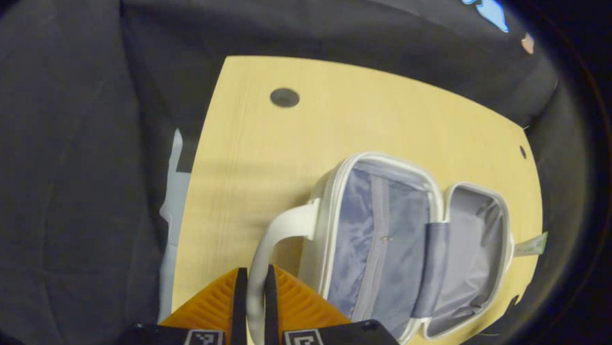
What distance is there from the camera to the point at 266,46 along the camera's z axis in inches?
25.08

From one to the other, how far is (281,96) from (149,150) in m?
0.835

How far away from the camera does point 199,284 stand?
26.9 cm

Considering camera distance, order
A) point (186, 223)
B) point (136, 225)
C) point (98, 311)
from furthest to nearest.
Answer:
point (136, 225)
point (98, 311)
point (186, 223)

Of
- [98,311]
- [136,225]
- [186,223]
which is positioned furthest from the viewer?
[136,225]

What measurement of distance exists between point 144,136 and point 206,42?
0.582 metres

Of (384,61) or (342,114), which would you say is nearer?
(342,114)

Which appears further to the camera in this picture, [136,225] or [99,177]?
[136,225]

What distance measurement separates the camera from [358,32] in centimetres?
56.0

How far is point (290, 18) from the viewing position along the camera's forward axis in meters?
0.530

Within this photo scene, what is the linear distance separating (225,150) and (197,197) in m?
0.110

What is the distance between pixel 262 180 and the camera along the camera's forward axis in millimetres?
361

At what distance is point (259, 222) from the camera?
0.331 metres

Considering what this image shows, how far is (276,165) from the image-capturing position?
37.6 centimetres

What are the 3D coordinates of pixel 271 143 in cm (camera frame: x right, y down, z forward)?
(-6.1, -6.0, 39.3)

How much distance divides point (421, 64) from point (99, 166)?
1.247 metres

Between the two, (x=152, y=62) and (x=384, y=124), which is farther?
(x=152, y=62)

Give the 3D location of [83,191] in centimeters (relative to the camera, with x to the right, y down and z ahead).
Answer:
(-72.4, 6.6, 44.3)

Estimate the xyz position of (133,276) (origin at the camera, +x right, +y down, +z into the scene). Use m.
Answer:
(-0.810, 0.597, 0.712)

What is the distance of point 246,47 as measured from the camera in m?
0.640

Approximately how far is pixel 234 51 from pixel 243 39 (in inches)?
2.69

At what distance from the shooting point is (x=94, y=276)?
430mm

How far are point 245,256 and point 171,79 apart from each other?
915 millimetres
